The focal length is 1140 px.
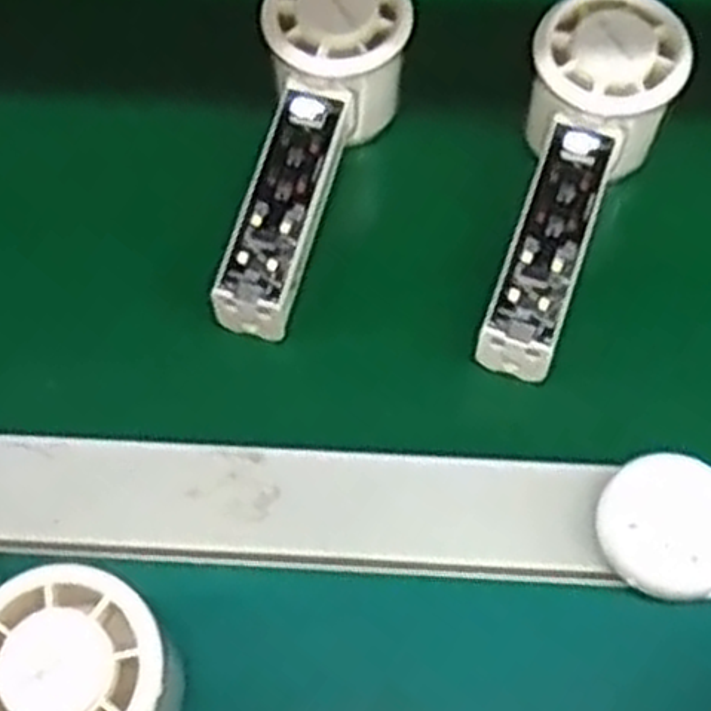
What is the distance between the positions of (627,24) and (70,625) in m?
0.30

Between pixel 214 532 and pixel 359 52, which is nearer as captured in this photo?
pixel 214 532

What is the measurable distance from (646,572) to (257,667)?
0.13m

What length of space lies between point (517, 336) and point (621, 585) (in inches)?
3.61

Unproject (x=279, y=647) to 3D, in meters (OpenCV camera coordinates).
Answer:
(-0.025, 0.096, 0.376)

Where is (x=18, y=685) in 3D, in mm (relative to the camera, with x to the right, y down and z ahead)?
(-92, 90, 311)

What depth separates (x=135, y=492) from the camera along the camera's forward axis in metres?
0.40

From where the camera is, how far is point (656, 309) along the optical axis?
544mm

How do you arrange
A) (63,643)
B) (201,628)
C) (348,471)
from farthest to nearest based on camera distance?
(348,471), (201,628), (63,643)

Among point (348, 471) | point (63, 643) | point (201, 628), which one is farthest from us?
point (348, 471)

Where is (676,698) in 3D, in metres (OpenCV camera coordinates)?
(0.105, 0.112, 0.382)

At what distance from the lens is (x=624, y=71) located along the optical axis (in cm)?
43.5

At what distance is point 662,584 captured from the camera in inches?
14.88

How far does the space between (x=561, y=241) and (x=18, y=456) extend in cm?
21.1

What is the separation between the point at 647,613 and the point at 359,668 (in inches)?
3.87

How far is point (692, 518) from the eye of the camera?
14.97 inches

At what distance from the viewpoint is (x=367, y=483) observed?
40.7cm

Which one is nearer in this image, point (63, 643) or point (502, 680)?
point (63, 643)

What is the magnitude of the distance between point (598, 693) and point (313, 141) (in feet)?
0.73

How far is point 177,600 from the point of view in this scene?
1.221ft

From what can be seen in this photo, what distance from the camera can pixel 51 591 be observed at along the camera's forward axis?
0.32 meters

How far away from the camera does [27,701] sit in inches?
12.16

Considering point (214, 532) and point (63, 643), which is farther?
point (214, 532)
